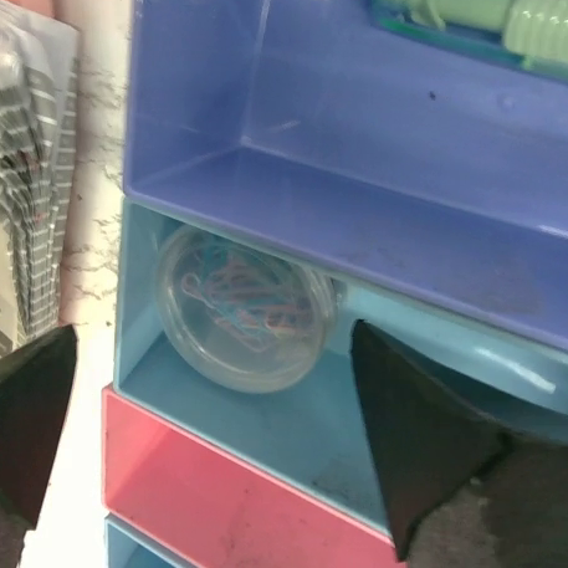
**Question:** Where in the image can you see the purple-blue bin? If it isn't there, say "skip".
**Answer:** [373, 195]

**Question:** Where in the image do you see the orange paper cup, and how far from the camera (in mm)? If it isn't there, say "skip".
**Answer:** skip

**Question:** Right or left: which way to slide the gripper toward the light-blue plastic bin located at [311, 438]? Tell me briefly. If it isn't there, say "skip".
**Answer:** Looks like right.

